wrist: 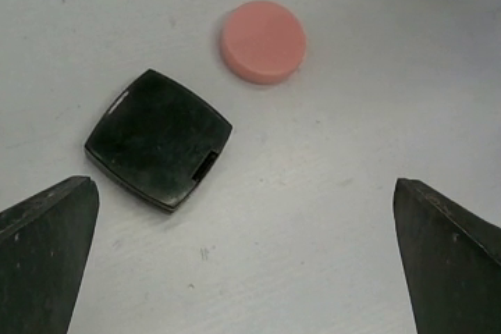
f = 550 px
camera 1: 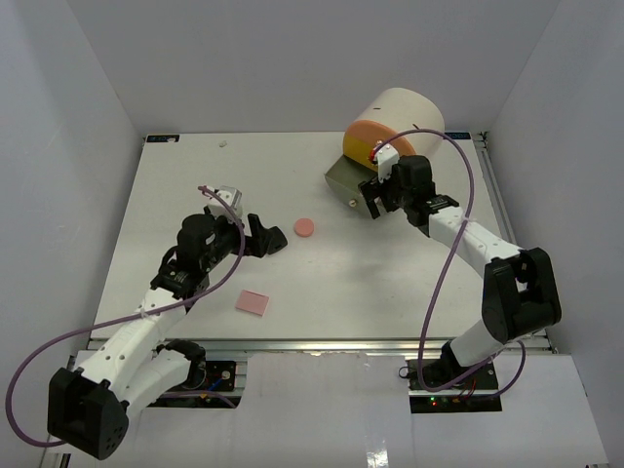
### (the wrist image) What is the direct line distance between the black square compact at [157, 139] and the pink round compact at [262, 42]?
96 millimeters

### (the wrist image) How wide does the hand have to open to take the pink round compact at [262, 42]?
59 millimeters

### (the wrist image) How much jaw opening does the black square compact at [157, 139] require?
66 millimeters

